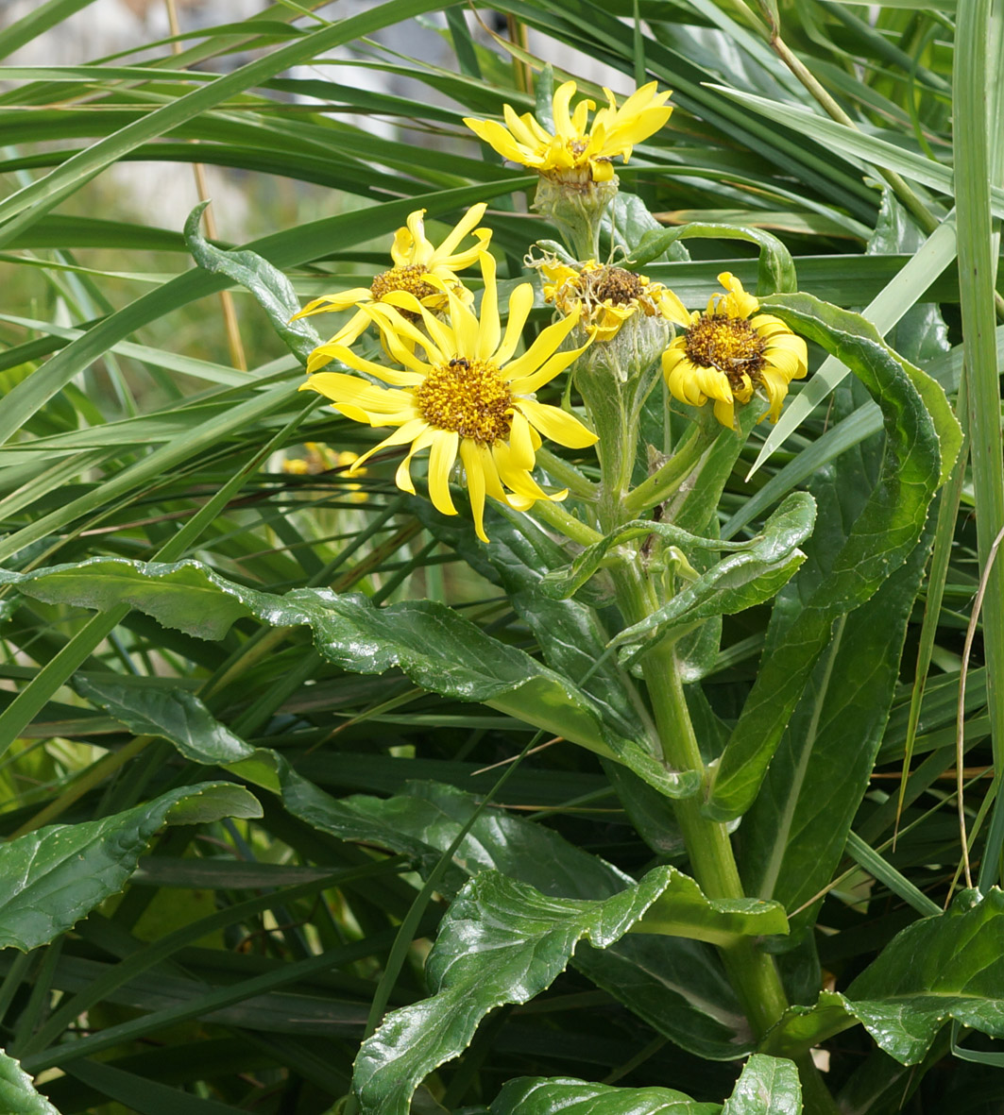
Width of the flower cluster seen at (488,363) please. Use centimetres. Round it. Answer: around 7 cm
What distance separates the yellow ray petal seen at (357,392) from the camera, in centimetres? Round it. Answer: around 27 cm
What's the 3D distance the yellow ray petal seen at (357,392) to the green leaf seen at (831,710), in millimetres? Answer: around 113 mm
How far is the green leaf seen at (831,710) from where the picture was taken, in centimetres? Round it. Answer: around 32 cm
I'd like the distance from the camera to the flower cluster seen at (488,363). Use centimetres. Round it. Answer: around 28 cm
